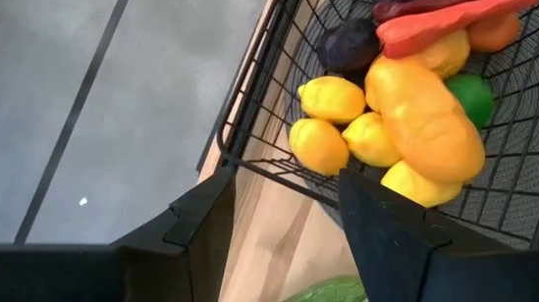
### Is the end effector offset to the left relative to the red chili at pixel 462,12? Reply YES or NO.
YES

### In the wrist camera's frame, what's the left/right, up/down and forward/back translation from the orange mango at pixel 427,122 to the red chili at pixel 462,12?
Right: 4.1 cm, then up: 9.2 cm, then forward: 2.0 cm

